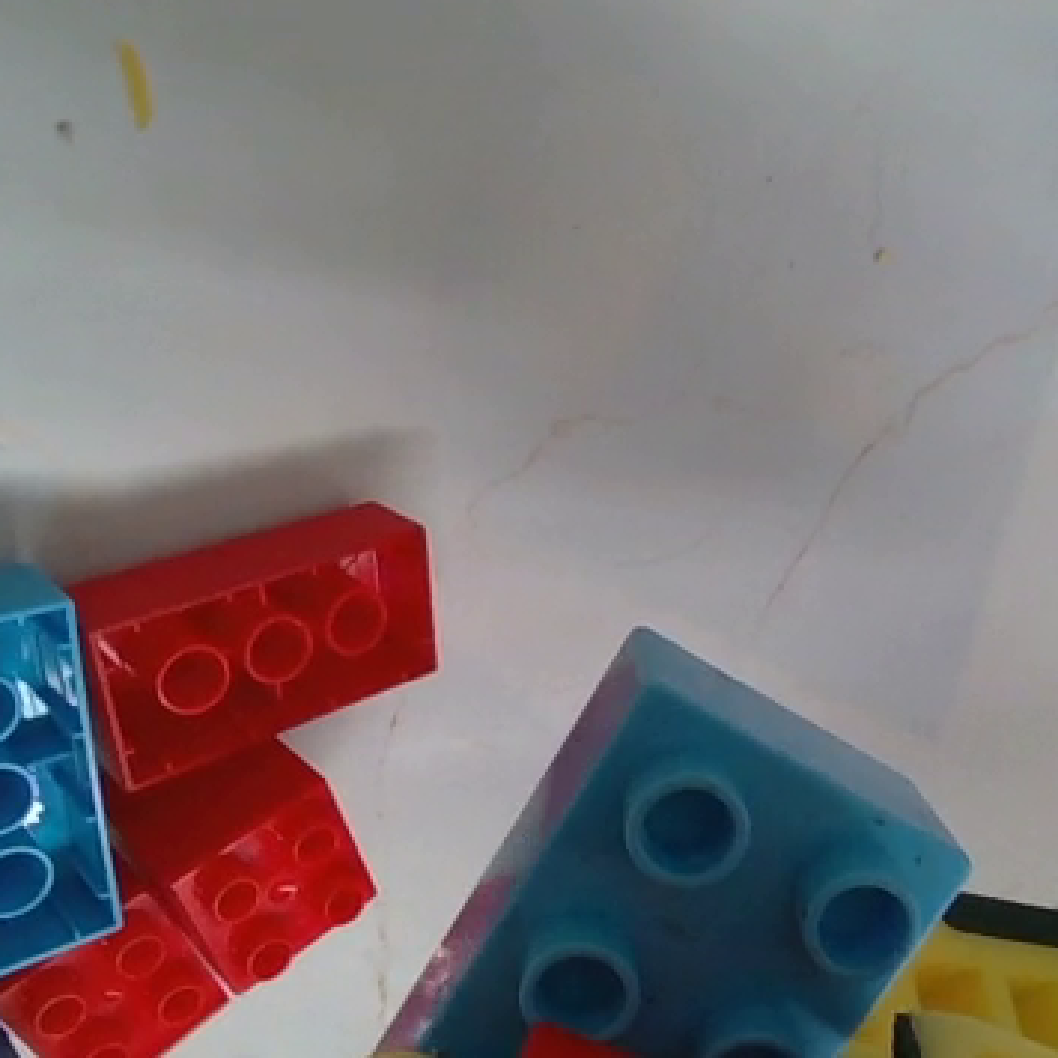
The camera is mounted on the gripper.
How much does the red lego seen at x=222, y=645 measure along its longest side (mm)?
About 65mm, I think.

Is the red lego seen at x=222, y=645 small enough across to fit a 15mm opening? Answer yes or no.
No.

